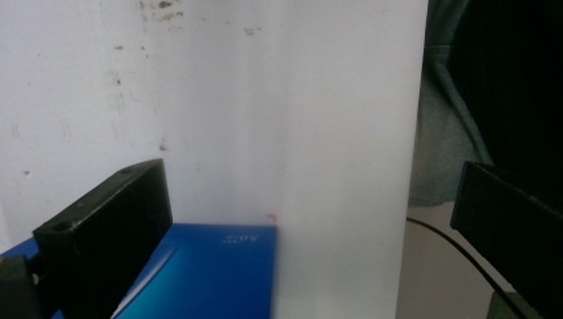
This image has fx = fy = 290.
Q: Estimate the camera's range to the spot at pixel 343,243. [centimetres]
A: About 32.3 cm
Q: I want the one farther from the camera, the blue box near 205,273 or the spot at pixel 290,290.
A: The spot at pixel 290,290
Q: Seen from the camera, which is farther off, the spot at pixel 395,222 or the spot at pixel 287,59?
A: The spot at pixel 395,222
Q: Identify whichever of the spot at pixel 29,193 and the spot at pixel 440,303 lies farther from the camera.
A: The spot at pixel 440,303
